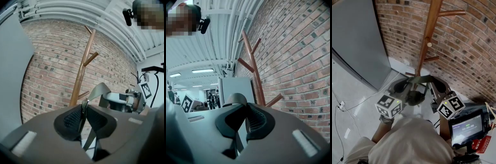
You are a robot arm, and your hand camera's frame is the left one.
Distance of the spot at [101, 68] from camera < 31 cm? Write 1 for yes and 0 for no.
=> 0
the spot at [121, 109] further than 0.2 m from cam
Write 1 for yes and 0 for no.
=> 0
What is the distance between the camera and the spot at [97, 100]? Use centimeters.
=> Maybe 61.8 cm.
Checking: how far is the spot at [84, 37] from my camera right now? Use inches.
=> It's roughly 25.4 in from the lens.
